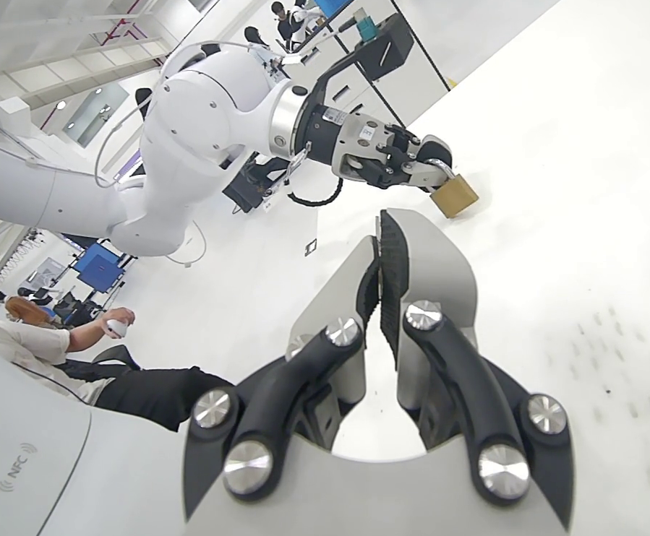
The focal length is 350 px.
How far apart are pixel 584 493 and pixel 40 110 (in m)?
7.247

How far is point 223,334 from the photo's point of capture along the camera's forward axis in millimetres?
2603

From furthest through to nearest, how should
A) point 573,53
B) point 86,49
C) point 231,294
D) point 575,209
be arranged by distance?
point 86,49, point 231,294, point 573,53, point 575,209

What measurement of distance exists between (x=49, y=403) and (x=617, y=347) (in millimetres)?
449

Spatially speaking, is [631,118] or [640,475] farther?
[631,118]

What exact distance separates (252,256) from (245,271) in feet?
0.623

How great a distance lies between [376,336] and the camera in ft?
1.157

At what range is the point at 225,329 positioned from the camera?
103.05 inches

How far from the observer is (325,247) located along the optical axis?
0.572 meters

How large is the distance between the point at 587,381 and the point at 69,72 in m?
6.968

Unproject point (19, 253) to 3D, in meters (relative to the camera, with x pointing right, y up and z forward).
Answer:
(-3.653, 0.161, 4.232)

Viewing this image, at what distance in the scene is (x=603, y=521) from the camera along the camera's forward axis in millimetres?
146

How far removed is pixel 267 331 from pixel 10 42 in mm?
5330

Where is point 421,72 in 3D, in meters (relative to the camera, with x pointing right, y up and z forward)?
(0.638, 1.298, 2.110)

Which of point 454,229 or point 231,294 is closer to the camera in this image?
point 454,229

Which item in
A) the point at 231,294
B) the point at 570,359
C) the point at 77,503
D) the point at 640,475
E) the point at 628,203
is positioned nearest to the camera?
the point at 640,475

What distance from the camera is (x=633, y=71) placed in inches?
11.24

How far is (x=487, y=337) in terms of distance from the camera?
25.2cm

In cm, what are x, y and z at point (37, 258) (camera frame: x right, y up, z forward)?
(-348.1, 10.5, 430.9)

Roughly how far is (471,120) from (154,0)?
6.717 m

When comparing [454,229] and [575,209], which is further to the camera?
[454,229]

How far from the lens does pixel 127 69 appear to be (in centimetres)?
541.0

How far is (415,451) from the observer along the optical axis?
0.247m
